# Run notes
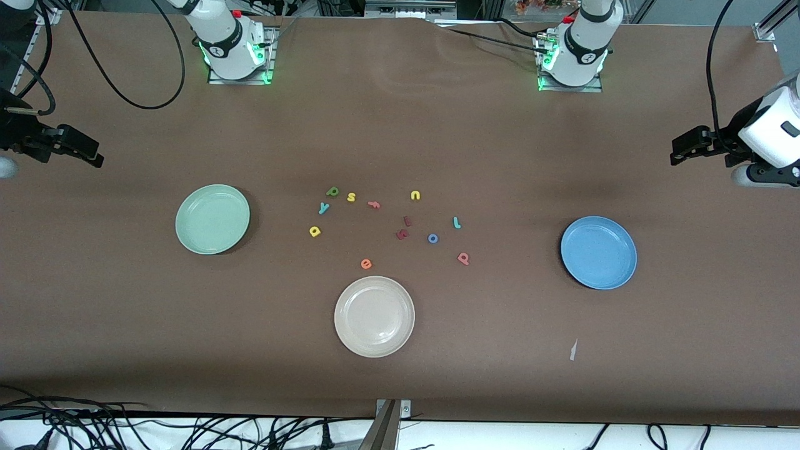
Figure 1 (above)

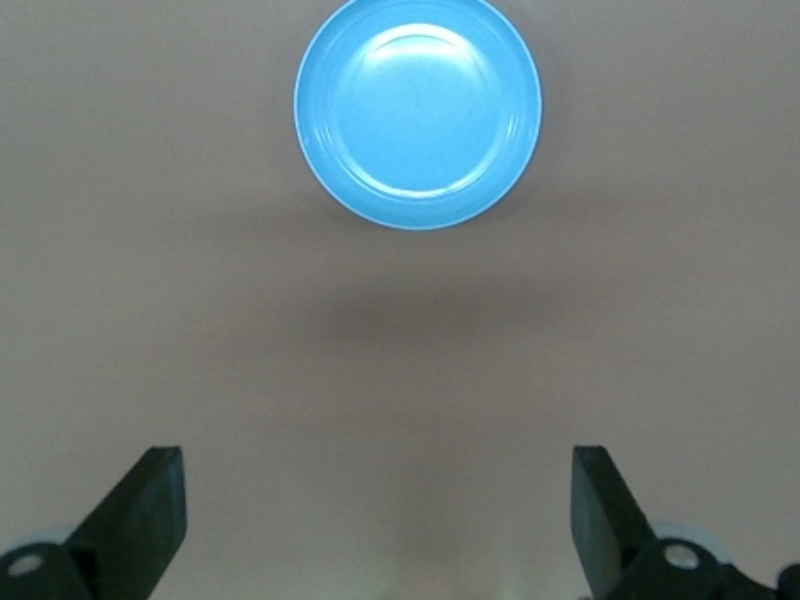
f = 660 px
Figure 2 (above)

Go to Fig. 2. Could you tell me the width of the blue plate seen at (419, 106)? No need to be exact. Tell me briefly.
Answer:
The blue plate seen at (419, 106) is roughly 20 centimeters across.
